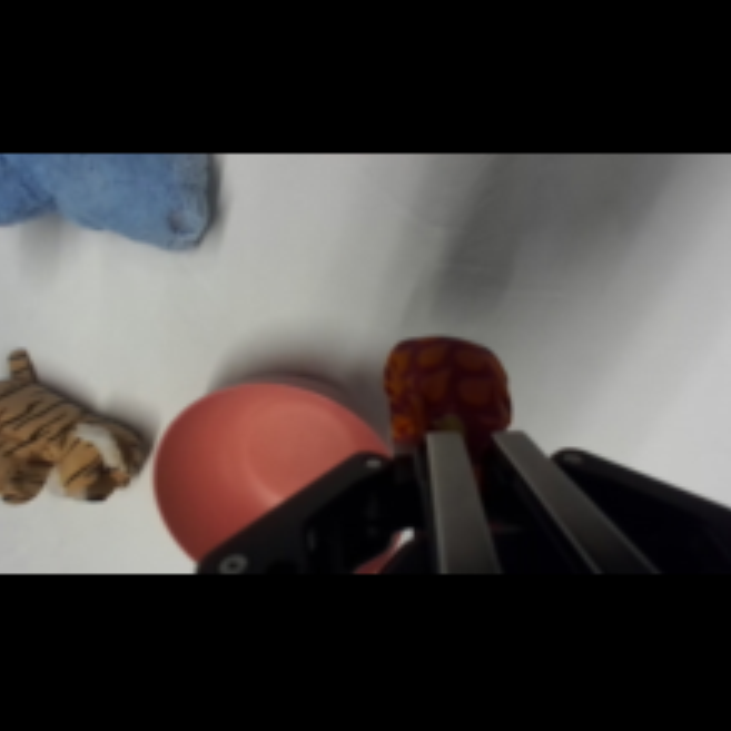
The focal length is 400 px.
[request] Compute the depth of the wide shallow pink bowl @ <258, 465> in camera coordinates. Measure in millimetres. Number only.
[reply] 322
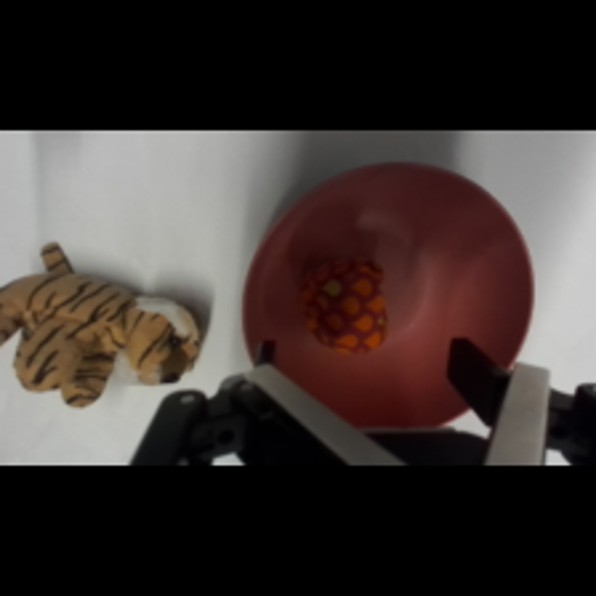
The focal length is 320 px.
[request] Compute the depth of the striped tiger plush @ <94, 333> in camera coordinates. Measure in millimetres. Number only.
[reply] 199
